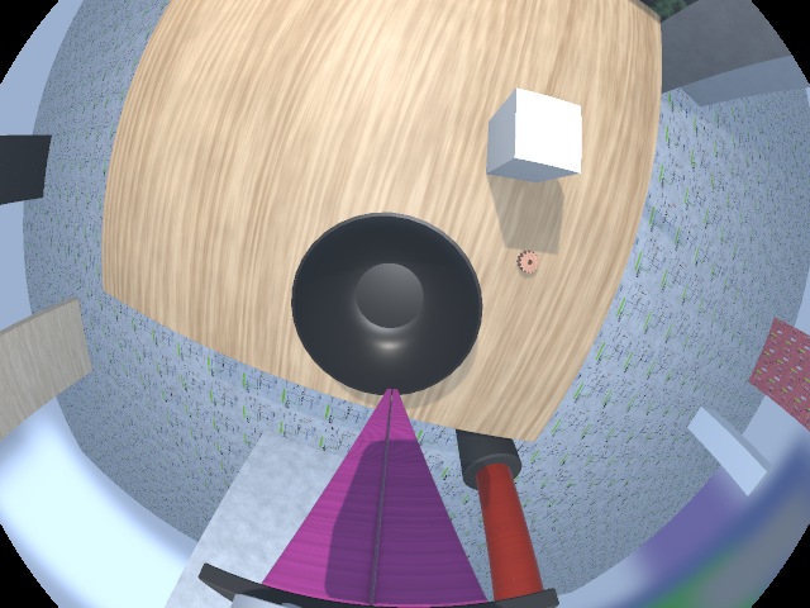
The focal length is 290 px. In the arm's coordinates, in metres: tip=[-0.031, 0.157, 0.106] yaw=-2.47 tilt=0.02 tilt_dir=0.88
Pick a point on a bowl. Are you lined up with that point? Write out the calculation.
Bowl: at (386, 303)
Spot straight below the gripper: (405, 304)
Offset right in the image ~ -0.019 m
Offset up in the image ~ 0.001 m
Image right, in the arm's axes = (cos(yaw), sin(yaw)) = (cos(-2.47), sin(-2.47)) = (-0.783, -0.622)
Image up, in the arm's axes = (-sin(yaw), cos(yaw)) = (0.622, -0.783)
Move = offset right * image right + offset up * image up = -0.019 * (-0.783, -0.622) + 0.001 * (0.622, -0.783) = (0.015, 0.011) m
New position = tip + move = (-0.031, 0.157) + (0.015, 0.011) = (-0.016, 0.168) m
Distance to move = sqrt(0.015**2 + 0.011**2) = 0.019 m
Lined up (within 0.02 m)? 0.019 < 0.02, so yes
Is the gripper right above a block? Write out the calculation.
Block: at (534, 138)
Spot straight below the gripper: (405, 304)
Offset right in the image ~ 0.093 m
Offset up in the image ~ 0.154 m
Image right, in the arm's axes = (cos(yaw), sin(yaw)) = (cos(-2.47), sin(-2.47)) = (-0.783, -0.622)
Image up, in the arm's axes = (-sin(yaw), cos(yaw)) = (0.622, -0.783)
Move = offset right * image right + offset up * image up = 0.093 * (-0.783, -0.622) + 0.154 * (0.622, -0.783) = (0.023, -0.178) m
New position = tip + move = (-0.031, 0.157) + (0.023, -0.178) = (-0.008, -0.021) m
Distance to move = sqrt(0.023**2 + (-0.178)**2) = 0.179 m
Lined up (within 0.02 m)? 0.179 >= 0.02, so no
